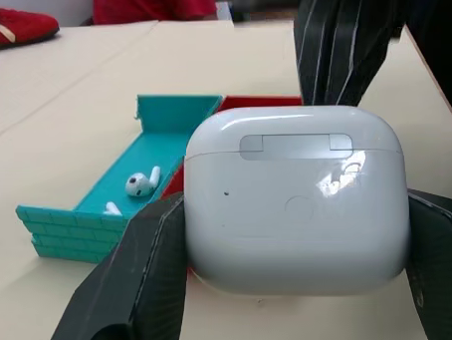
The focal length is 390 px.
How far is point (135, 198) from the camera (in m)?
0.250
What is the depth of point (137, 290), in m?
0.063
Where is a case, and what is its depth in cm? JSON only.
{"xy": [297, 208], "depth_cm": 8.4}
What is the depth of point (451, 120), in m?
0.328
